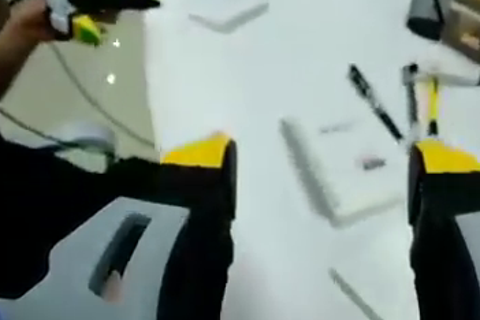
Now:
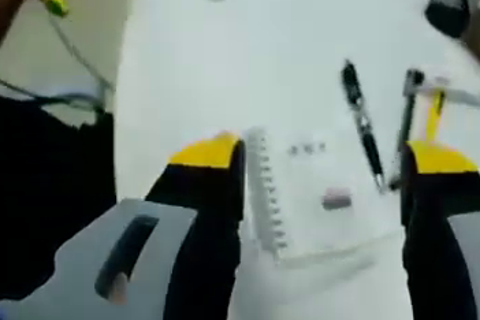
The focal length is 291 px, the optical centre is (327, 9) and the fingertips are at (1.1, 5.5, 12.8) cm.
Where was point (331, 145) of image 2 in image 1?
[354, 123]
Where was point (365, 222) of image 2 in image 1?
[398, 179]
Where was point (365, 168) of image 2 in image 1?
[388, 137]
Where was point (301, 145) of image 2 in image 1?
[329, 126]
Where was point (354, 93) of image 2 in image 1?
[363, 86]
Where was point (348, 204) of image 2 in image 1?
[382, 164]
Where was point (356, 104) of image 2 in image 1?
[366, 94]
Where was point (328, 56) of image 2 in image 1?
[333, 63]
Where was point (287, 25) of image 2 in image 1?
[292, 45]
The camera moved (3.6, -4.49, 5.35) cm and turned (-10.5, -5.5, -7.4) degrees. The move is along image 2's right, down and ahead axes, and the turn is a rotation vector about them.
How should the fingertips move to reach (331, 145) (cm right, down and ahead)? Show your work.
Same point in image 1: (354, 123)
Lens distortion: significant, but it mostly cancels in the depth
With the camera's turn undone = (354, 123) rotated by (10.5, 5.5, 7.4) degrees = (369, 70)
Shift in y = 70 - 145 = -75 px
Pixels from centre = 70 - 9 = 61 px
Depth = (focal length · move down - pixels from centre · move ahead) / shift = (291 · (-4.49) - 61 · 5.35) / (-75) = (-1306.59 - 326.35) / (-75) = -1632.94 / (-75) = 21.8 cm
Right of the camera ≈ 0.3 cm
Down from the camera ≈ 11.1 cm
From the fingertips = (right, down, depth) - fingertips = (0.3, 11.1, 21.8) - (1.1, 5.5, 12.8) = (-0.8, 5.6, 9.0) cm
Would the fingertips close on that exact spot? no
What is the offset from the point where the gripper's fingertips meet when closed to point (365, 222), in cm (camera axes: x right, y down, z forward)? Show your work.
Same point in image 1: (398, 179)
Lens distortion: too large to triangulate
Estimated depth ≈ 16.1 cm
Right of the camera ≈ 2.7 cm
Down from the camera ≈ 14.8 cm
From the fingertips = (right, down, depth) - fingertips = (2.7, 14.8, 16.1) - (1.1, 5.5, 12.8) = (1.6, 9.3, 3.3) cm
Would the fingertips close on that exact spot? no
